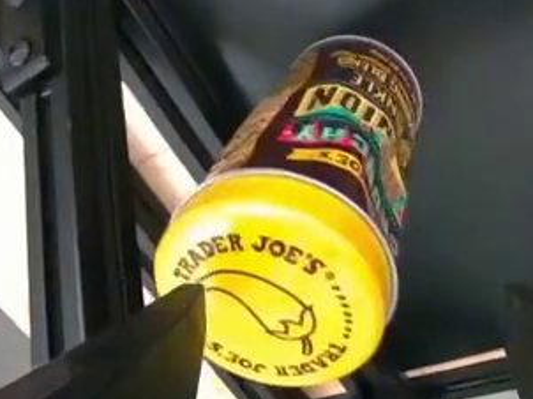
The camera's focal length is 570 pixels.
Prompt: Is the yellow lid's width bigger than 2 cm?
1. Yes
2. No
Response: 1

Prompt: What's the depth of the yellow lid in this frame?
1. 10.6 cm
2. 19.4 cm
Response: 1

